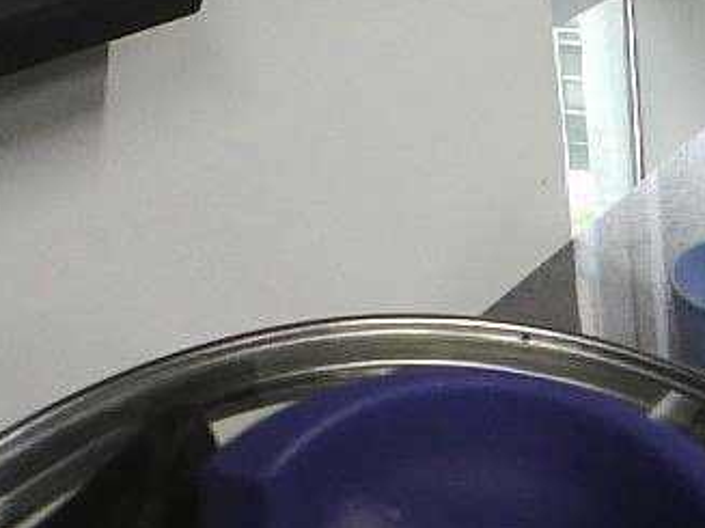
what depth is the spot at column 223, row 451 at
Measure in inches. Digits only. 3.9
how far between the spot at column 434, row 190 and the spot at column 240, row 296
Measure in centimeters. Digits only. 18.1
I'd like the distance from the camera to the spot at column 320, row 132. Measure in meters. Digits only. 0.630
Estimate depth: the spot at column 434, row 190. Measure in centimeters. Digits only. 72.7
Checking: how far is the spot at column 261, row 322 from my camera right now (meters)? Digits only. 0.622
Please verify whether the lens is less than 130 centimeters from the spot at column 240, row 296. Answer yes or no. Yes.
